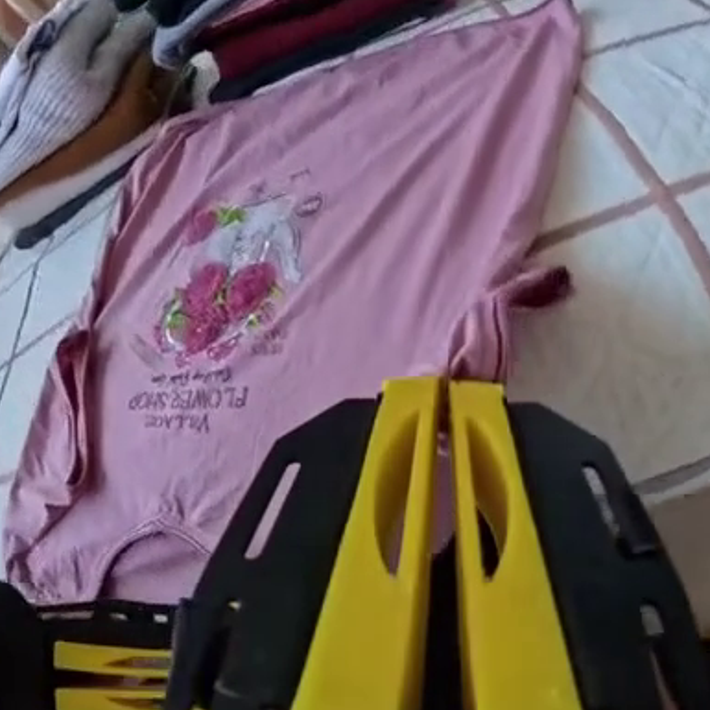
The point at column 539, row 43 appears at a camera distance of 44.1 cm.
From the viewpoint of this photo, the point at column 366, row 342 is 35.3 cm away.
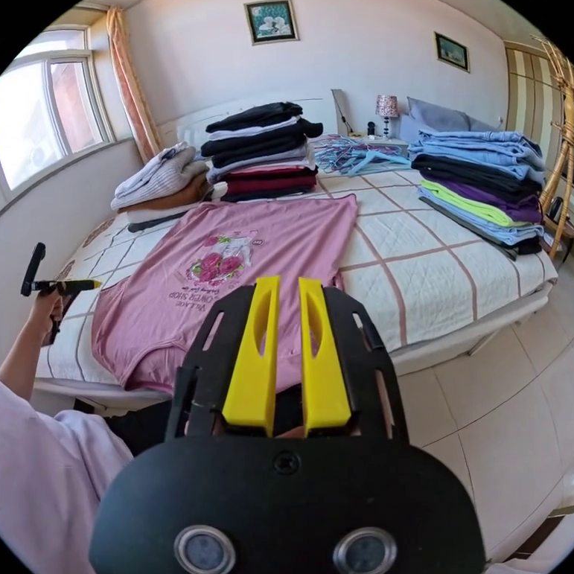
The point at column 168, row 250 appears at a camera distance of 53.9 cm.
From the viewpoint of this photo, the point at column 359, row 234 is 47.9 cm away.
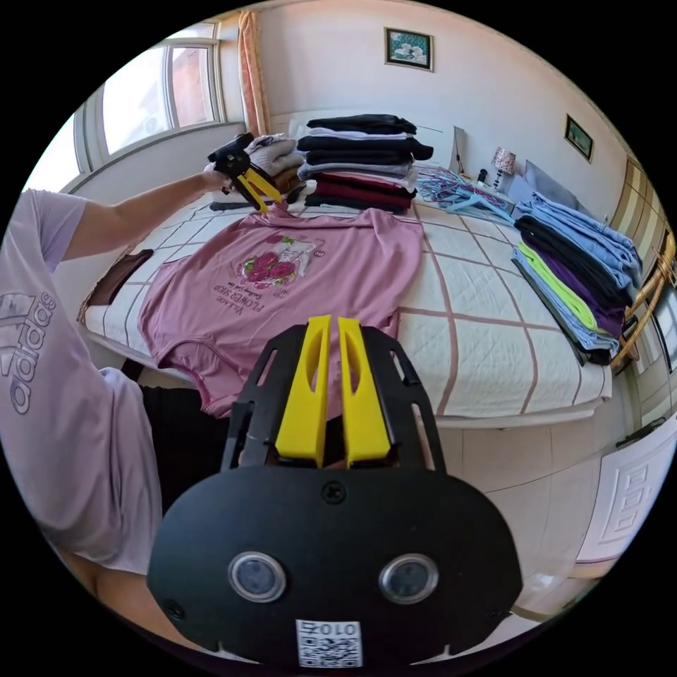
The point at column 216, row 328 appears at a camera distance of 31.1 cm.
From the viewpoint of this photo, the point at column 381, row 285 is 34.0 cm away.
